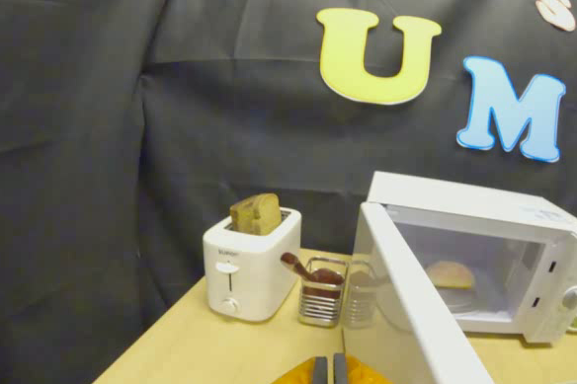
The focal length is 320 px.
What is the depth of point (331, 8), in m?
0.721
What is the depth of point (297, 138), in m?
0.807
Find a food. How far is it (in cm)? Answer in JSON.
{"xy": [256, 213], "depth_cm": 54.7}
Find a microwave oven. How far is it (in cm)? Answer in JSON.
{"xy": [489, 230], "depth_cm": 44.5}
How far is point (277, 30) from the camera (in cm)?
72.7
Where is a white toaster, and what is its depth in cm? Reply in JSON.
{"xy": [252, 279], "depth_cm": 49.5}
